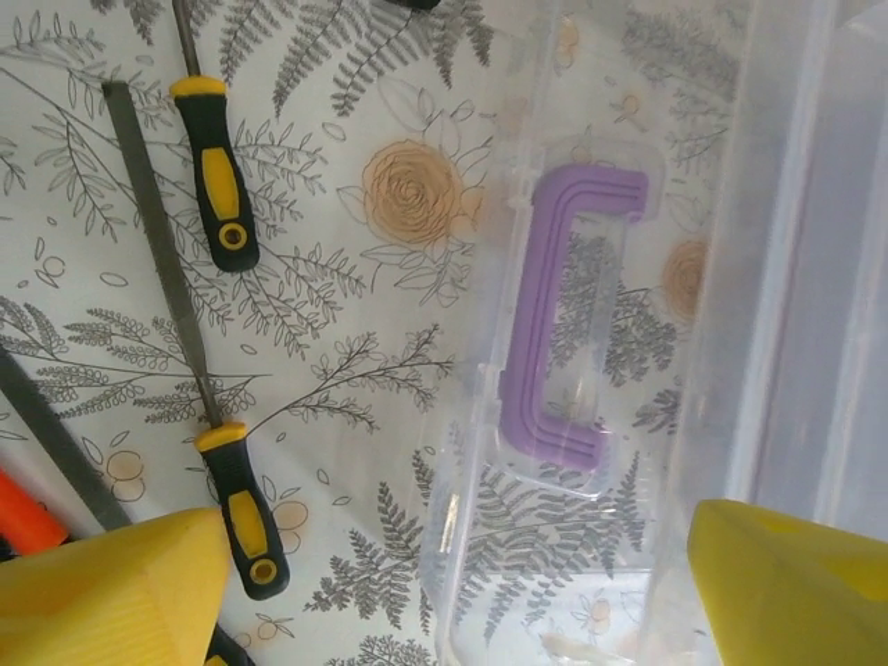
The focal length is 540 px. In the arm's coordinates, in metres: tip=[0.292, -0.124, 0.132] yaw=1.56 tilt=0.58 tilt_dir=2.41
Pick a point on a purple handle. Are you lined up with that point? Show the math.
Purple handle: at (577, 188)
Where the gripper would land: (333, 420)
Gap right in the picture ≈ 0.107 m
Gap up in the picture ≈ 0.093 m
Picture right, in the arm's axes = (cos(yaw), sin(yaw)) = (cos(1.56), sin(1.56)) = (0.011, 1.000)
Picture up, in the arm's axes = (-sin(yaw), cos(yaw)) = (-1.000, 0.011)
Move = gap right * picture right + gap up * picture up = 0.107 * (0.011, 1.000) + 0.093 * (-1.000, 0.011) = (-0.092, 0.108) m
Target = tip + move = (0.292, -0.124) + (-0.092, 0.108) = (0.200, -0.016) m
Length of the move = sqrt((-0.092)^2 + 0.108^2) = 0.142 m
Lined up (within 0.02 m)? 0.142 >= 0.02, so no
